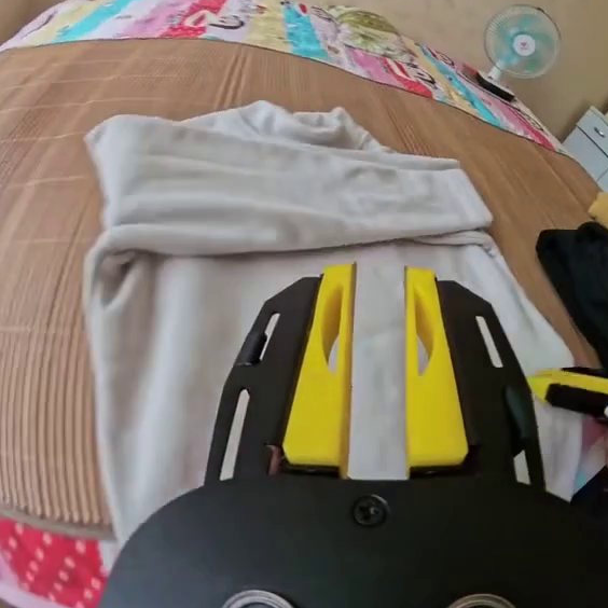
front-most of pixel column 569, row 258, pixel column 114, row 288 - Pixel column 114, row 288
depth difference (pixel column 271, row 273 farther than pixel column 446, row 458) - 0.295 meters
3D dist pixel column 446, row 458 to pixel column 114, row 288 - 0.315 meters
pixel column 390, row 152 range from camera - 0.541 meters
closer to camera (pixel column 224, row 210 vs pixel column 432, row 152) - Pixel column 224, row 210
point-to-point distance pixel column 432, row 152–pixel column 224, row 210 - 0.585 meters
